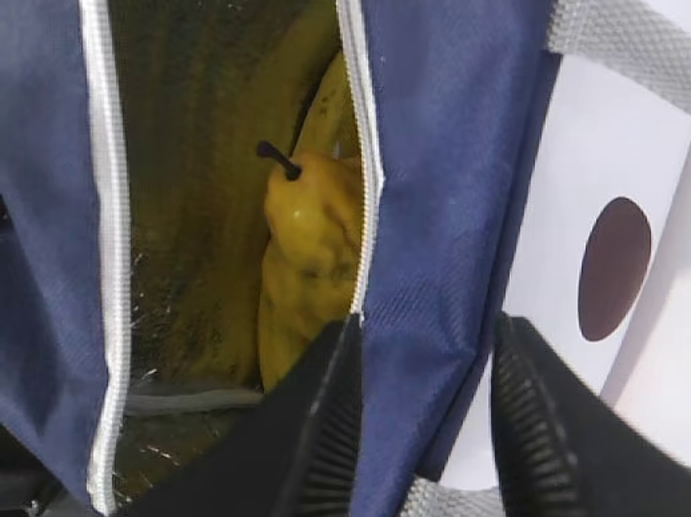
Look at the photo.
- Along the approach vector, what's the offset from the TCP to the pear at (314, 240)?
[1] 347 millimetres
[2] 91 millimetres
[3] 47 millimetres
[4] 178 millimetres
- 2
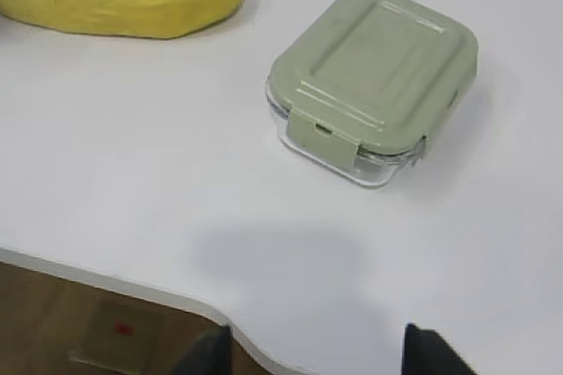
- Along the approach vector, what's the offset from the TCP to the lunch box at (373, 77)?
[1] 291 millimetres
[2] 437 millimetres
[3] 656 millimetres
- 1
